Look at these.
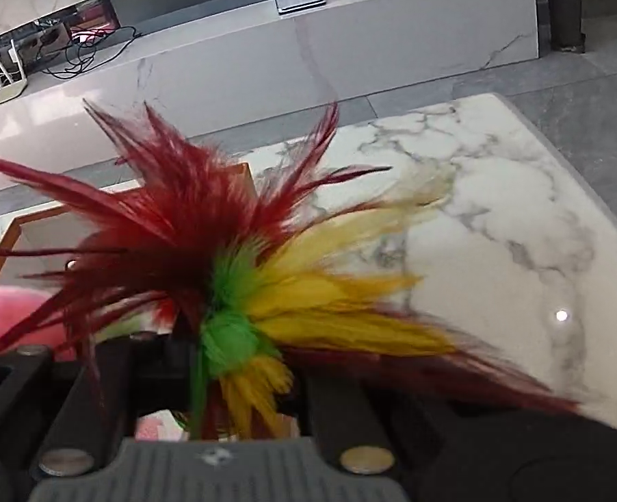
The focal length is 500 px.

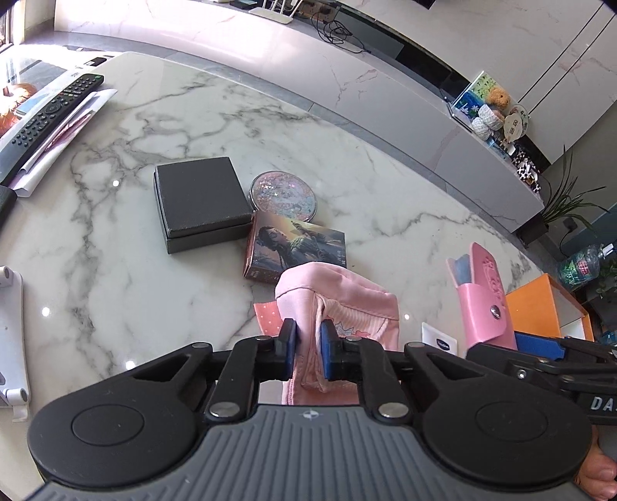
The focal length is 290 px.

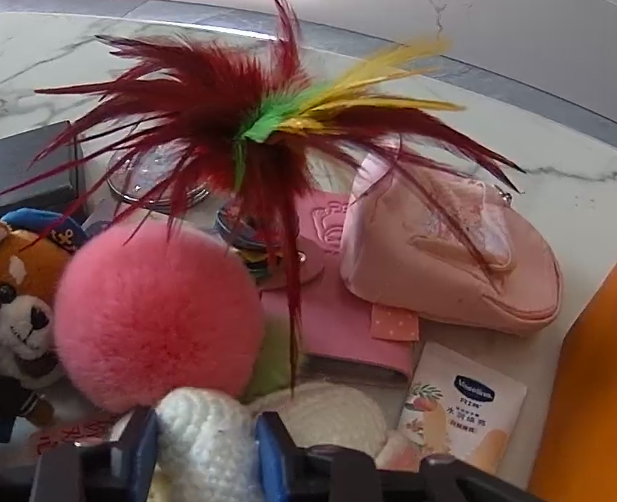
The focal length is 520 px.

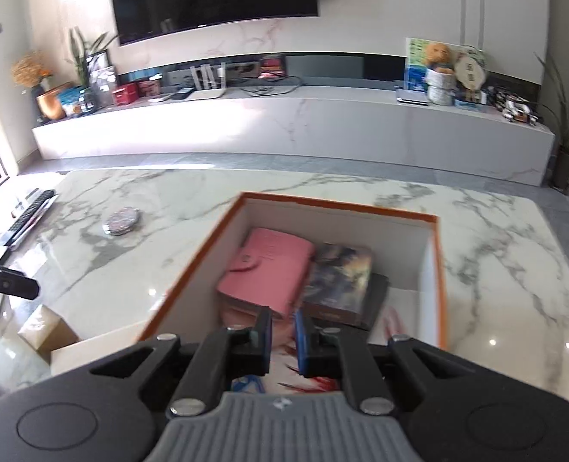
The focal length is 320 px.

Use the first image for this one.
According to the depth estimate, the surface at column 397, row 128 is 60.0 cm from the camera.
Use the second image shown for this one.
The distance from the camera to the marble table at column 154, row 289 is 19.5 cm.
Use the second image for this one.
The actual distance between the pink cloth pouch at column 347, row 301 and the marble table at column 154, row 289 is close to 14.4 cm.
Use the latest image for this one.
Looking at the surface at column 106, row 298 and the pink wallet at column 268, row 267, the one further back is the surface at column 106, row 298.
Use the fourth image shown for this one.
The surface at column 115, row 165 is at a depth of 171.2 cm.
